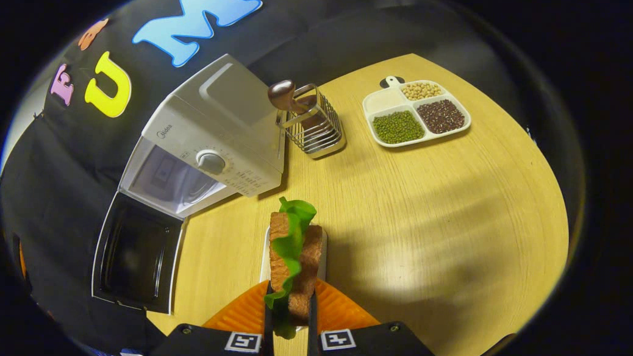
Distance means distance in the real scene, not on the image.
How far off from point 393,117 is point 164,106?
12.44 inches

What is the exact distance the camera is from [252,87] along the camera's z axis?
0.366m

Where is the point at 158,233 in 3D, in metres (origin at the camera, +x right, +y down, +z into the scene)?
(-0.426, 0.163, 0.379)

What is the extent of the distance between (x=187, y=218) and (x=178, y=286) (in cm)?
23.9

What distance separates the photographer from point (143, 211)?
359 millimetres

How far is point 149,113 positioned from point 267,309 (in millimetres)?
767

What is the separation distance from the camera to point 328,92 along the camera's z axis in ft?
1.437

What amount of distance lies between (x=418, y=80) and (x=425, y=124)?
15.2 centimetres

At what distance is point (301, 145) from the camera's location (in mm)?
311

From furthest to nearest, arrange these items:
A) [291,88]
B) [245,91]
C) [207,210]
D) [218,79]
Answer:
[207,210] → [245,91] → [218,79] → [291,88]

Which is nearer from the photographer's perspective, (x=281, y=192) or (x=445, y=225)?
(x=445, y=225)

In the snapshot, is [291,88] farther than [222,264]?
No

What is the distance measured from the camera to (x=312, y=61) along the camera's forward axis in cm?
43.3

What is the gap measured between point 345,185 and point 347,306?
0.198 meters

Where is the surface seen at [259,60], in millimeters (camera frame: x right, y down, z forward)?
(-134, -363, 415)

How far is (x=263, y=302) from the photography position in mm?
90

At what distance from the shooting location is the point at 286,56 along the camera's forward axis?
41.8cm

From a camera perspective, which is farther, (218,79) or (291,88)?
(218,79)

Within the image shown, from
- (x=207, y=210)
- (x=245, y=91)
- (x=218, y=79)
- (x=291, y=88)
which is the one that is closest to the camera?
(x=291, y=88)

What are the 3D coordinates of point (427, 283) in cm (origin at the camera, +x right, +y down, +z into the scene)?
(12.0, 11.6, 14.8)

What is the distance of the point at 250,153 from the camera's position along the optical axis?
274 mm

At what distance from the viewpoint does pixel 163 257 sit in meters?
0.364

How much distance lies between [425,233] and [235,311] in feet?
0.642
